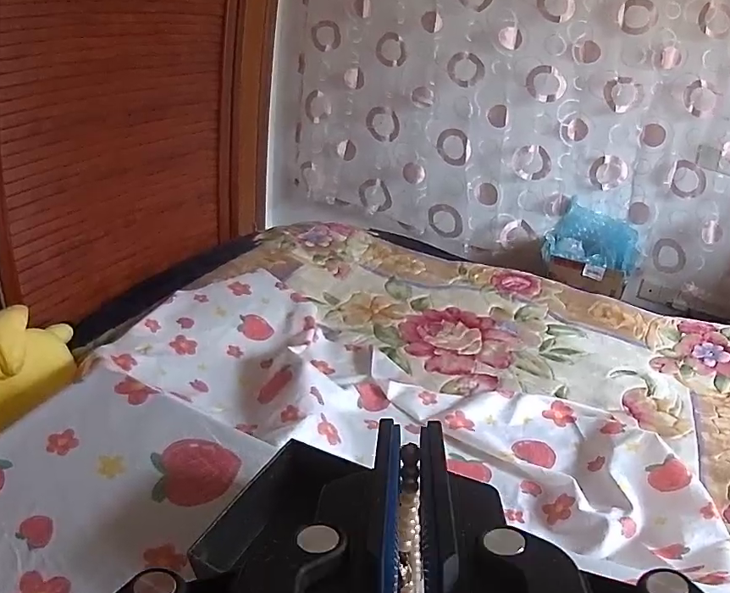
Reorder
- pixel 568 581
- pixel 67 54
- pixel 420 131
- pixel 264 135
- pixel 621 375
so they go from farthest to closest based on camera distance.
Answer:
pixel 264 135
pixel 420 131
pixel 621 375
pixel 67 54
pixel 568 581

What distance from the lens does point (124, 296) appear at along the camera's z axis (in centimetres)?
111.2

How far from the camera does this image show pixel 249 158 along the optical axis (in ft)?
7.42

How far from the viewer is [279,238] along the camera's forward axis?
57.55 inches

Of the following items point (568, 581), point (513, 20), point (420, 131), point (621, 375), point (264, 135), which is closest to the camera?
point (568, 581)

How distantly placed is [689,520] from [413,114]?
1.84 metres

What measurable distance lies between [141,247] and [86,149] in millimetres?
300

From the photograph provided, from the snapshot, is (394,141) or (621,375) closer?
(621,375)

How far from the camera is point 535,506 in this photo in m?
0.70

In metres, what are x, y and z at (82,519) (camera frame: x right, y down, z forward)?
(-0.230, 0.175, 0.347)

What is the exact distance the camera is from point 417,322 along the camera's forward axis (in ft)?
3.98

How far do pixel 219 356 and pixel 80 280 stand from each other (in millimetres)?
380

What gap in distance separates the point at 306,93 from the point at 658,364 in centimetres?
182.8

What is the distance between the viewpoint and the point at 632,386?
1016 mm

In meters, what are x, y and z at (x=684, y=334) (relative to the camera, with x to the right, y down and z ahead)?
(0.828, 0.095, 1.174)

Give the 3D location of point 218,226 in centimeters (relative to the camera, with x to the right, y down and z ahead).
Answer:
(-41.8, -19.9, 144.5)

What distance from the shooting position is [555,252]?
1.92 metres

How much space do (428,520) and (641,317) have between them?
53.26 inches

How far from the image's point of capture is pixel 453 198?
6.980 ft

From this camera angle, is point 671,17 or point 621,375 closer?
point 621,375

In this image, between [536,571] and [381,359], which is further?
[381,359]

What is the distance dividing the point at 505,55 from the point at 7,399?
191.9 cm

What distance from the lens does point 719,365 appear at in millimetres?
1055
